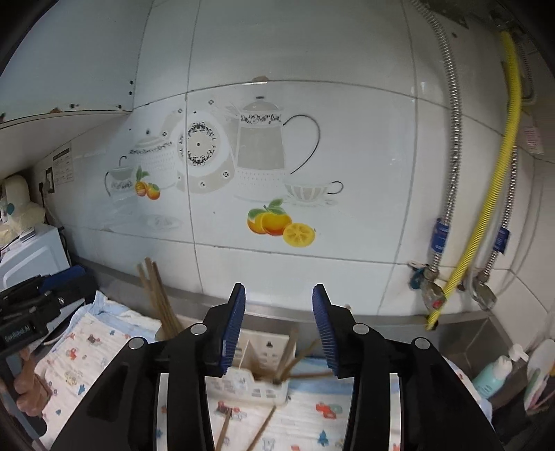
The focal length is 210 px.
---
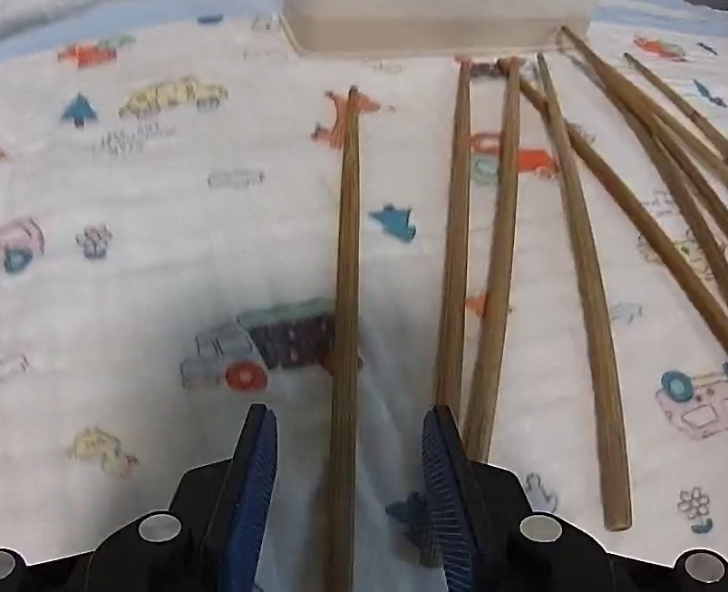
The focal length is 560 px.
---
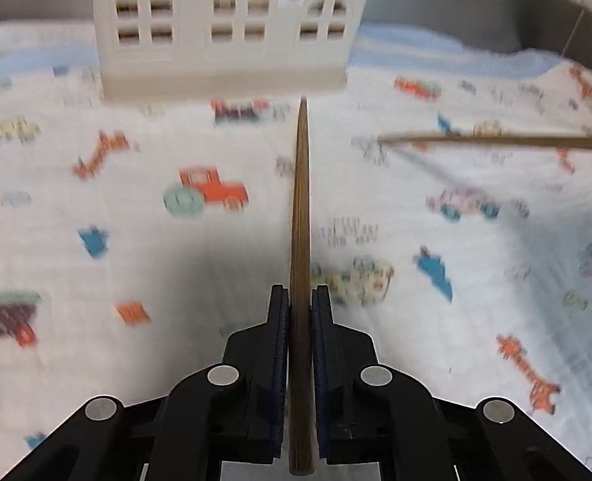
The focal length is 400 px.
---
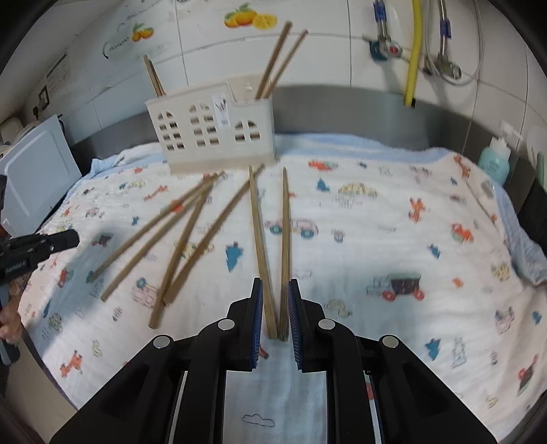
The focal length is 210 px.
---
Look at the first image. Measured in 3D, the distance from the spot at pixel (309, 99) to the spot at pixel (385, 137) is 11.0 cm.
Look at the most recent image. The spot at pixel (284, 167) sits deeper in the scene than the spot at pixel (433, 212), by 9.0 cm.
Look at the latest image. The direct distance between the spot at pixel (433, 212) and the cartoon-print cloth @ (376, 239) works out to 11.1 cm.
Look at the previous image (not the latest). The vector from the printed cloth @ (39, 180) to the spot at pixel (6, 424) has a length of 14.0 cm.
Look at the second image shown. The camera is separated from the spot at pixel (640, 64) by 30.7 cm.
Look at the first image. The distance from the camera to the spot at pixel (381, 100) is 21.3 cm.
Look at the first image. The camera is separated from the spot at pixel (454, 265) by 27.3 cm.
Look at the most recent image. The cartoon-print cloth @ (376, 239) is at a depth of 20.0 cm.
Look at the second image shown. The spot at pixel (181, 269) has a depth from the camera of 17.9 cm.
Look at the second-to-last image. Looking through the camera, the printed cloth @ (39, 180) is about 19.7 cm away.
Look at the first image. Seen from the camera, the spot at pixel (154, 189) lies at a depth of 32.3 cm.
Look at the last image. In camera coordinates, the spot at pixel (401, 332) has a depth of 13.0 cm.
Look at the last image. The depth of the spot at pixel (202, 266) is 19.4 cm.
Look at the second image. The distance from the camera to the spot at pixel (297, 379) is 16.1 cm.
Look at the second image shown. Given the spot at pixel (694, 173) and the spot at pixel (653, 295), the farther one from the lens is the spot at pixel (694, 173).
